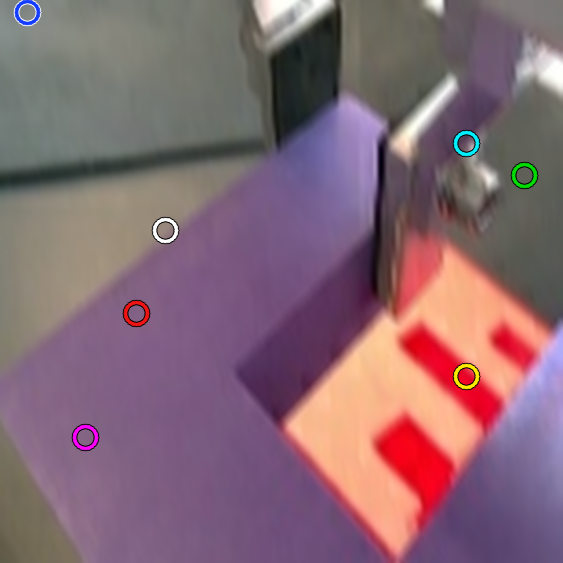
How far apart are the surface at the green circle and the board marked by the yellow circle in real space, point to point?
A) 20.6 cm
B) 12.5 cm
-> A)
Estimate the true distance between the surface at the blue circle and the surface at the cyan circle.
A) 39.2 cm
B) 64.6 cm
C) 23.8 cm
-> A)
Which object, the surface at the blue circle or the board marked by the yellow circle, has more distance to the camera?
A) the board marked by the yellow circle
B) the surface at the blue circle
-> B)
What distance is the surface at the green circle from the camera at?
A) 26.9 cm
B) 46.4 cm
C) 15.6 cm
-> B)
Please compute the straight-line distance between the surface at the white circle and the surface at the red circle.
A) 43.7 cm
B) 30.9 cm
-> B)
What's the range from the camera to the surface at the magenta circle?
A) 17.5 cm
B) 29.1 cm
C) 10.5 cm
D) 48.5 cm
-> C)
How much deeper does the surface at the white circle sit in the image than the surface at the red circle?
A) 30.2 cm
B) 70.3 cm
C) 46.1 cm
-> A)
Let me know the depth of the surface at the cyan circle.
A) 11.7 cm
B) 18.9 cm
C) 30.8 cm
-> A)
